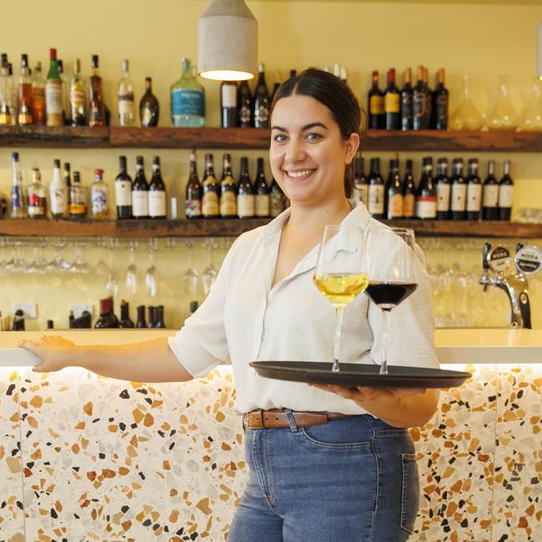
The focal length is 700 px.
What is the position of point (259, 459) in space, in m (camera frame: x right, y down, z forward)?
(-0.02, 0.34, 1.28)

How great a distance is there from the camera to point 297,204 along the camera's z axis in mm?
1389

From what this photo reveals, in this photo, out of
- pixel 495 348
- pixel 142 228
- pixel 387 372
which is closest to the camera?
pixel 387 372

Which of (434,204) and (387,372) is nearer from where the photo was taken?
(387,372)

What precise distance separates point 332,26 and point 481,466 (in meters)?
2.47

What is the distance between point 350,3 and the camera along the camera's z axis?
359 cm

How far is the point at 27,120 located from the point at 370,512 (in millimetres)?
2767

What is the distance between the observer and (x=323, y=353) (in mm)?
1234

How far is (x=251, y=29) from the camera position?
2014mm

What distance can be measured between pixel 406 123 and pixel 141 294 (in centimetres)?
161

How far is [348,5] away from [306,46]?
305mm

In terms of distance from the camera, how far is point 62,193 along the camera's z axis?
345cm

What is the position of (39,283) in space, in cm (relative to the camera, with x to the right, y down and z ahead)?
(-120, 6, 363)

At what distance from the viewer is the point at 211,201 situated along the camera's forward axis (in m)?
3.41

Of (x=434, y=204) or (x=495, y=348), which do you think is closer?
(x=495, y=348)

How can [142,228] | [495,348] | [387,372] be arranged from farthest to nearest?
[142,228], [495,348], [387,372]

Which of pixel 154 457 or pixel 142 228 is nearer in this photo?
pixel 154 457

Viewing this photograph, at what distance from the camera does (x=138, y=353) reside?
1553 mm

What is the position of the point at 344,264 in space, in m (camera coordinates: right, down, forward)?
(0.11, -0.01, 1.02)

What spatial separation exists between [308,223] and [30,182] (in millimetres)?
2531

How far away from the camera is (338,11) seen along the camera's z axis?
3.59 metres

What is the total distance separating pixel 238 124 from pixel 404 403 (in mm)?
2544

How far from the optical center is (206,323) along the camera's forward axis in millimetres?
1489
